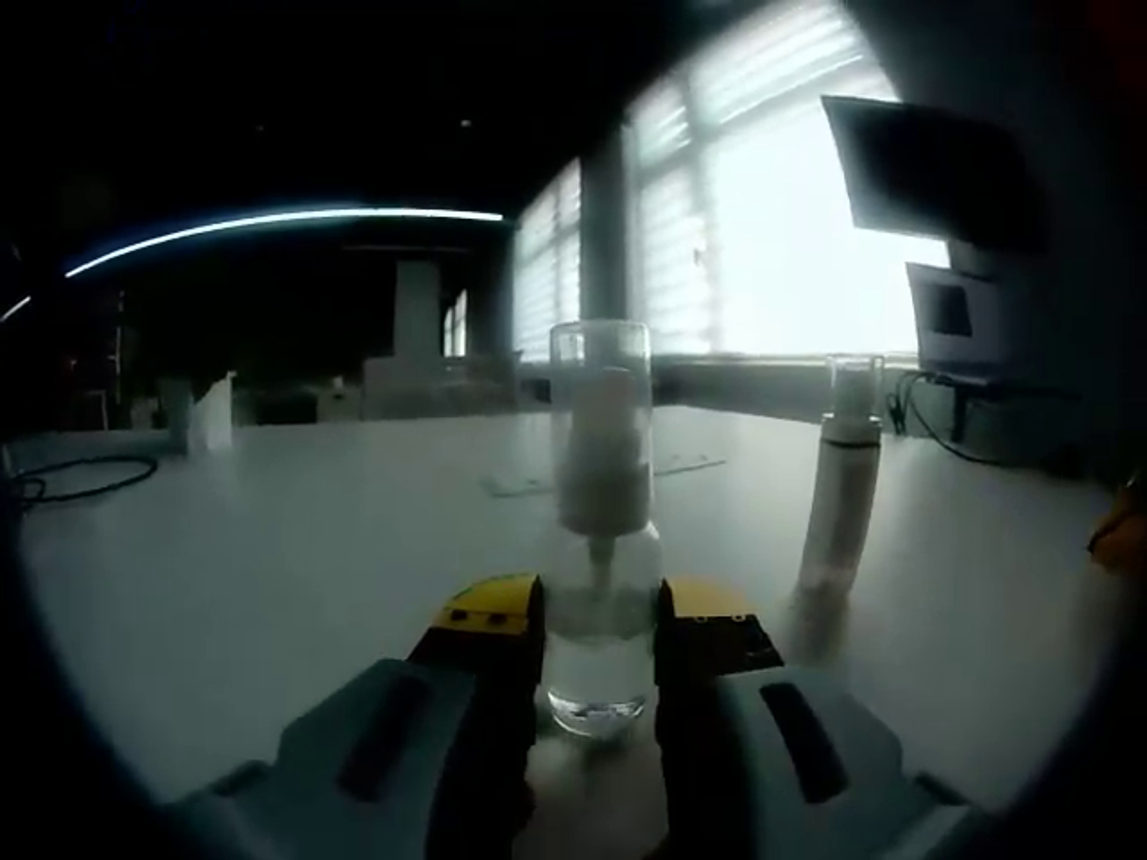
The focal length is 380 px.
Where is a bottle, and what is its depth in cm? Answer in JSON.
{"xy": [603, 554], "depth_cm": 8.6}
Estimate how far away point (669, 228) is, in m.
1.889
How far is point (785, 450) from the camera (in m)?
0.528
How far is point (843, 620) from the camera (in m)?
0.131
